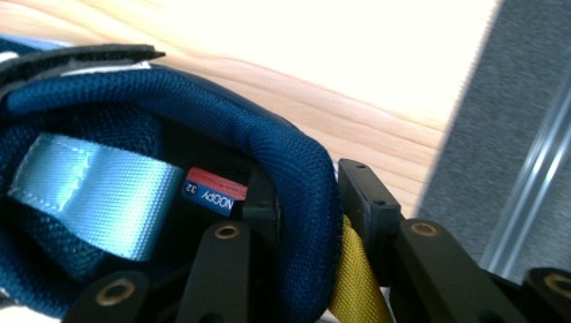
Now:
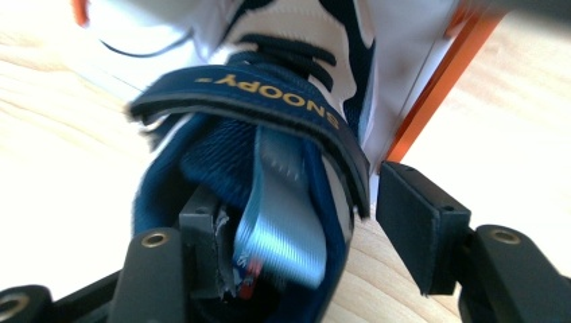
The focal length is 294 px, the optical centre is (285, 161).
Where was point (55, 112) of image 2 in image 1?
out of view
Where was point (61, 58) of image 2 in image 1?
out of view
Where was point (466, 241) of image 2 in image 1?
on the gripper
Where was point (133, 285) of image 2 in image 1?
on the gripper
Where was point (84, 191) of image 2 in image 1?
out of view
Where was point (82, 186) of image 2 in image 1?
out of view
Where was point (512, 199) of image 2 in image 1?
out of view
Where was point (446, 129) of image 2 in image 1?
out of view
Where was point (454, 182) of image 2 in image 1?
out of view
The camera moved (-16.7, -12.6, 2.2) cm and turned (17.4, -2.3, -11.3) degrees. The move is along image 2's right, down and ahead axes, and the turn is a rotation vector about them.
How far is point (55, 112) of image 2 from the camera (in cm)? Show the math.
Same point in image 1: out of view, so can't triangulate
Estimated depth ≈ 20.6 cm
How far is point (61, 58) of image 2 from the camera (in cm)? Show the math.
Same point in image 1: out of view, so can't triangulate
Estimated depth ≈ 21.8 cm
